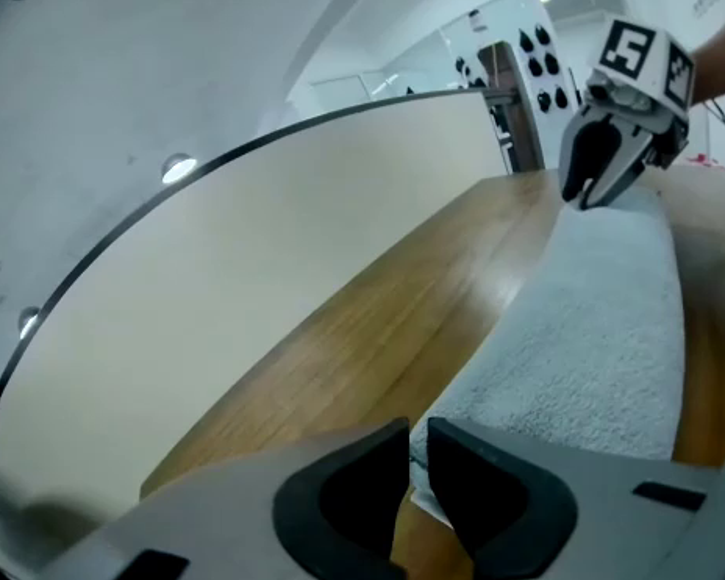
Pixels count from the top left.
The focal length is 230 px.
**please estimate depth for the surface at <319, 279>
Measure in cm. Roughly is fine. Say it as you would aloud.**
Thirty-eight centimetres.

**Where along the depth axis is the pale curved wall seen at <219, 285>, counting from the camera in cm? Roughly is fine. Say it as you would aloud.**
Thirty-one centimetres.

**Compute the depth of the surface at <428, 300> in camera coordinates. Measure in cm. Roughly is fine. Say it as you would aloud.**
Twenty-five centimetres.

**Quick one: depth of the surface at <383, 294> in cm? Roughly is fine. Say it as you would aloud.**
Thirty-one centimetres.

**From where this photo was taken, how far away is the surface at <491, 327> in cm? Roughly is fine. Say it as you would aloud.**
Eighteen centimetres.

